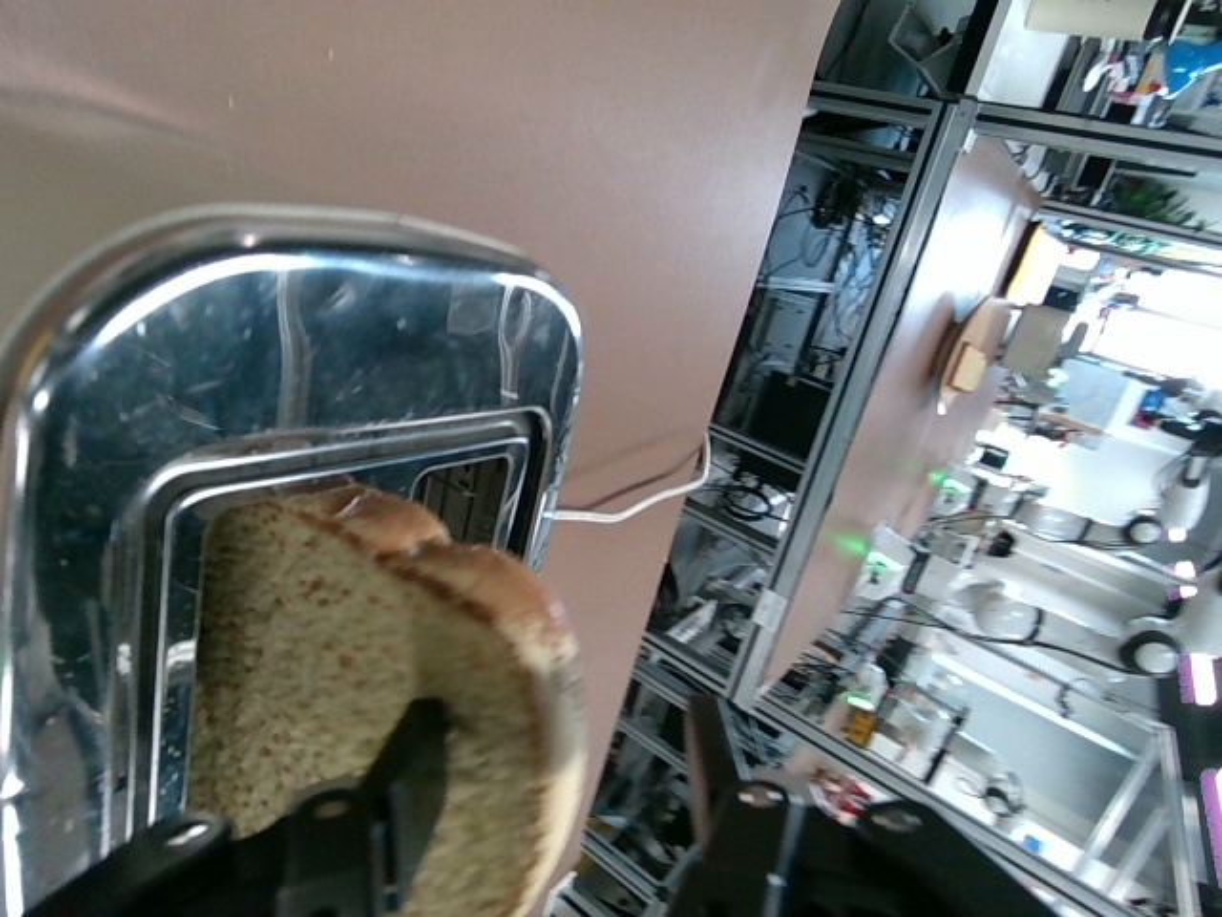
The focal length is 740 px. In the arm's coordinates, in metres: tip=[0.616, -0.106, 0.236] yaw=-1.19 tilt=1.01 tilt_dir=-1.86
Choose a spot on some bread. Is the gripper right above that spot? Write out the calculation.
Bread: at (365, 709)
Where the gripper would land: (567, 730)
Gap right in the picture ≈ -0.026 m
Gap up in the picture ≈ 0.006 m
Picture right, in the arm's axes = (cos(yaw), sin(yaw)) = (cos(-1.19), sin(-1.19)) = (0.372, -0.928)
Picture up, in the arm's axes = (-sin(yaw), cos(yaw)) = (0.928, 0.372)
Move = gap right × picture right + gap up × picture up = -0.026 × (0.372, -0.928) + 0.006 × (0.928, 0.372) = (-0.004, 0.026) m
New position = tip + move = (0.616, -0.106) + (-0.004, 0.026) = (0.612, -0.080) m
Distance to move = √((-0.004)² + 0.026²) = 0.026 m
Lined up (within 0.02 m)? 0.026 ≥ 0.02, so no
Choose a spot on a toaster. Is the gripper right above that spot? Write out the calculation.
Toaster: at (289, 383)
Where the gripper would land: (567, 730)
Gap right in the picture ≈ -0.009 m
Gap up in the picture ≈ 0.074 m
Picture right, in the arm's axes = (cos(yaw), sin(yaw)) = (cos(-1.19), sin(-1.19)) = (0.372, -0.928)
Picture up, in the arm's axes = (-sin(yaw), cos(yaw)) = (0.928, 0.372)
Move = gap right × picture right + gap up × picture up = -0.009 × (0.372, -0.928) + 0.074 × (0.928, 0.372) = (0.065, 0.036) m
New position = tip + move = (0.616, -0.106) + (0.065, 0.036) = (0.681, -0.070) m
Distance to move = √(0.065² + 0.036²) = 0.074 m
Lined up (within 0.02 m)? 0.074 ≥ 0.02, so no
